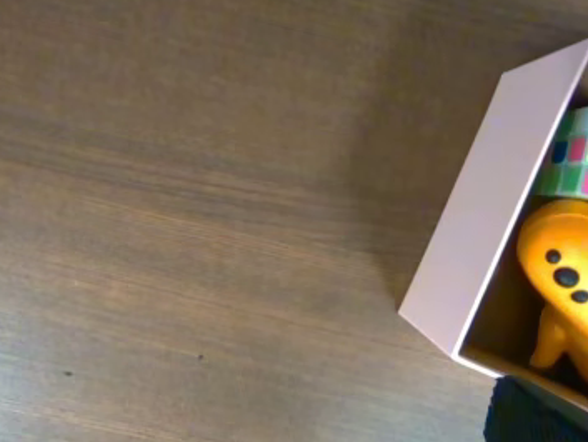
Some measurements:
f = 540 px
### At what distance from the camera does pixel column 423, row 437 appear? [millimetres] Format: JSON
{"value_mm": 411}

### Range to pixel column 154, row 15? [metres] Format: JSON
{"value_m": 0.377}

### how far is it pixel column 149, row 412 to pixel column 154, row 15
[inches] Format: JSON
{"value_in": 11.4}

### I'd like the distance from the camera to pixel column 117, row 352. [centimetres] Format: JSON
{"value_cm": 38.9}

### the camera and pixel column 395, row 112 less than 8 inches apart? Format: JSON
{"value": false}

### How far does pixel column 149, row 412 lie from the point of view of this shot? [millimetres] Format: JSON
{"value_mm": 393}

